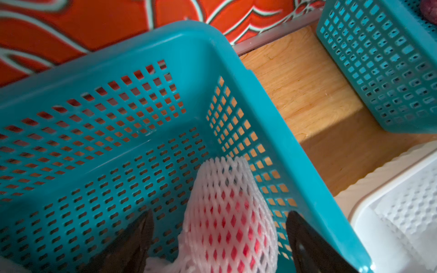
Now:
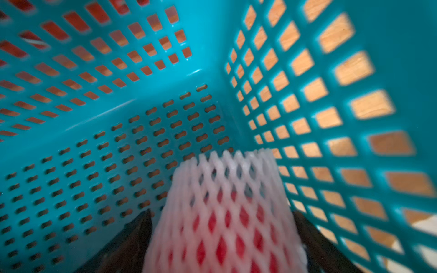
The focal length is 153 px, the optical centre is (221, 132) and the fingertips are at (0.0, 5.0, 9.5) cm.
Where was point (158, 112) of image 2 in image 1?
[166, 147]
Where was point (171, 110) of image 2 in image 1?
[174, 145]
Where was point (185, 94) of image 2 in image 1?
[182, 134]
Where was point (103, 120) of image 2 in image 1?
[128, 155]
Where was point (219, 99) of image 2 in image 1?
[204, 135]
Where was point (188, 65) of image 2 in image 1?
[184, 117]
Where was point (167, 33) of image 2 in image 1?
[170, 96]
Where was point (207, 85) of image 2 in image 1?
[196, 127]
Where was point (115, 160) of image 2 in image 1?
[137, 180]
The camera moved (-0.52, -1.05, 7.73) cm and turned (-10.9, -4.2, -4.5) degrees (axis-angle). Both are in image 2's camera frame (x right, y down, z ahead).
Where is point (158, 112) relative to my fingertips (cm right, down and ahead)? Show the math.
In image 1: (166, 147)
Lens distortion: small
Without the rotation = (166, 147) rotated by (10.9, 4.2, 4.5) degrees = (178, 114)
Parallax in x = 178 - 158 = 20 px
Pixels from centre = 178 - 221 = -43 px
Depth = (focal length · move right - pixels from centre · move ahead) / parallax = (153 · (-0.52) - (-43) · 7.73) / 20 = (-79.56 - (-332.39)) / 20 = 252.83 / 20 = 12.6 cm
Right of the camera ≈ -5.1 cm
Down from the camera ≈ -1.5 cm
From the fingertips = (right, down, depth) - fingertips = (-5.1, -1.5, 12.6) - (0.0, 5.0, 9.5) = (-5.1, -6.5, 3.1) cm
If I closed now, would that point be between the fingertips? no
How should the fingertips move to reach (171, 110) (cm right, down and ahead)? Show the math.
In image 1: (174, 145)
Lens distortion: small
Without the rotation = (174, 145) rotated by (10.9, 4.2, 4.5) degrees = (186, 113)
Parallax in x = 186 - 171 = 15 px
Pixels from centre = 186 - 221 = -35 px
Depth = (focal length · move right - pixels from centre · move ahead) / parallax = (153 · (-0.52) - (-35) · 7.73) / 15 = (-79.56 - (-270.55)) / 15 = 190.99 / 15 = 12.7 cm
Right of the camera ≈ -4.1 cm
Down from the camera ≈ -1.6 cm
From the fingertips = (right, down, depth) - fingertips = (-4.1, -1.6, 12.7) - (0.0, 5.0, 9.5) = (-4.1, -6.6, 3.2) cm
If I closed now, would that point be between the fingertips? no
